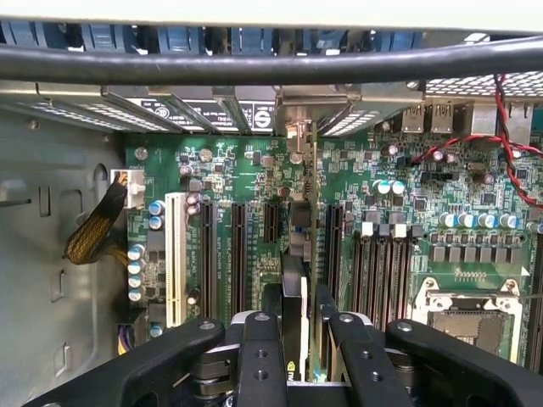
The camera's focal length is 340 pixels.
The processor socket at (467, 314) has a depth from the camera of 224 mm.
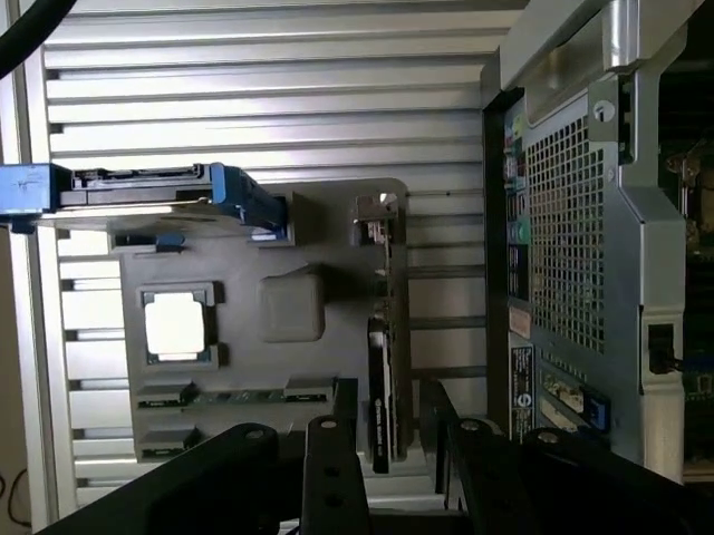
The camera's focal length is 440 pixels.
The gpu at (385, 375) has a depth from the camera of 260 mm.
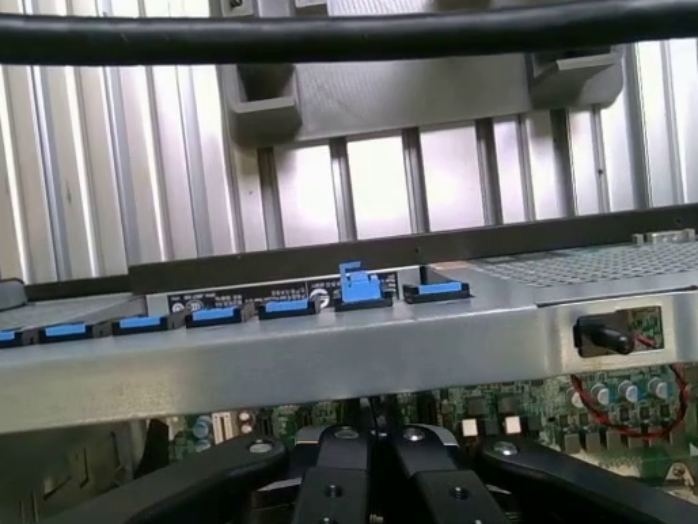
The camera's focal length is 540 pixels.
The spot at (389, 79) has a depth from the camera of 280 mm.
